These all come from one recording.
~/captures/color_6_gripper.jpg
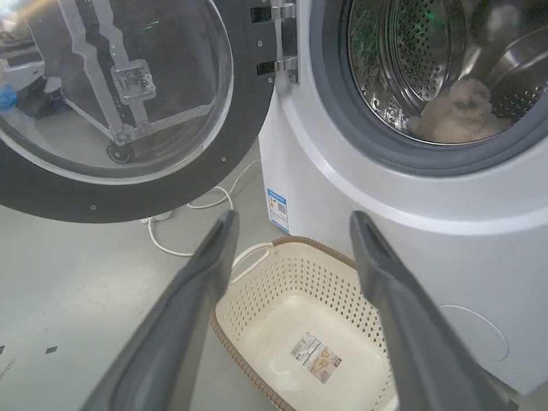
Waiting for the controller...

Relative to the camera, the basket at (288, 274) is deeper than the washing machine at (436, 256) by 18.0 cm.
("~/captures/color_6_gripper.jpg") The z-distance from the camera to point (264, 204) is 87.9 cm.
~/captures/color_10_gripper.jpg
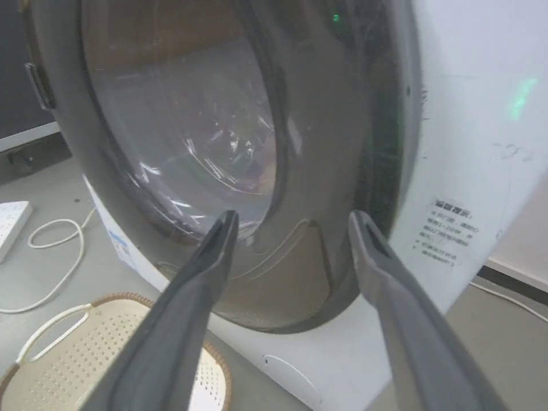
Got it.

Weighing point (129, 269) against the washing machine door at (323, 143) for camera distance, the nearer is the washing machine door at (323, 143).
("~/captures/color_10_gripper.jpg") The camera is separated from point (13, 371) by 38.8 cm.
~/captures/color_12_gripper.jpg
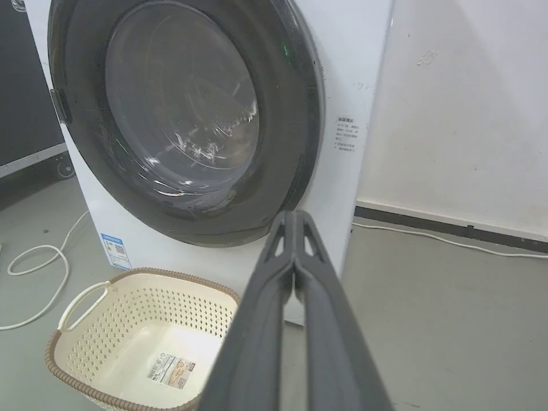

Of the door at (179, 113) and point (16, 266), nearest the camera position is the door at (179, 113).
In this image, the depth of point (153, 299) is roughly 63.0 cm.
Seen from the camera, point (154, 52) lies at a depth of 45.8 cm.
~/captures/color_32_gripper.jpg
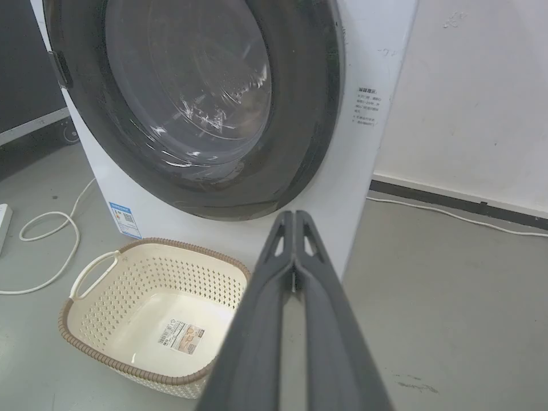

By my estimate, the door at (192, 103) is 50.1 cm from the camera.
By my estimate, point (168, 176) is 51.4 cm from the camera.
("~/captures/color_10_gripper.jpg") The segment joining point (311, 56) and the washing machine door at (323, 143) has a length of 4.5 cm.
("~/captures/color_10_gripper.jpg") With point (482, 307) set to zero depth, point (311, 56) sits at -53.2 cm.
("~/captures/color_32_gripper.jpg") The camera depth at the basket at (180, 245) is 59.1 cm.
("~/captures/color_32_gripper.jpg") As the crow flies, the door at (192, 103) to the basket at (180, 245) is 28.4 cm.
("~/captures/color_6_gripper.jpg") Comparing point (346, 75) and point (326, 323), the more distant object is point (326, 323).
